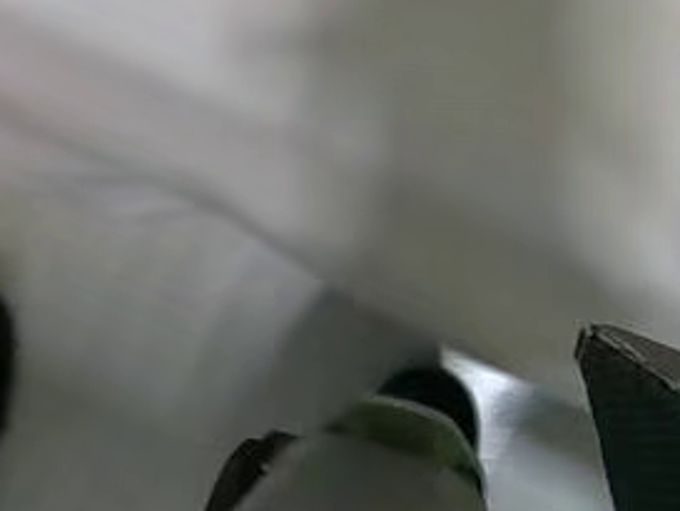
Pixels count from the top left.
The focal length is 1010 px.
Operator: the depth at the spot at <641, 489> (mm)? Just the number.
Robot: 102
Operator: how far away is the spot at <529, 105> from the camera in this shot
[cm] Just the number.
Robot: 19.9
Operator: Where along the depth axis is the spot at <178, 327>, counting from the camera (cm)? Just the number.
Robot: 62.8
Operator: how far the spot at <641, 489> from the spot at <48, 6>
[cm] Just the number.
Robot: 15.7
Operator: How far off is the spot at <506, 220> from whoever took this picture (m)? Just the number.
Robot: 0.200
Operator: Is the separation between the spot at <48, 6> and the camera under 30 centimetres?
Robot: Yes
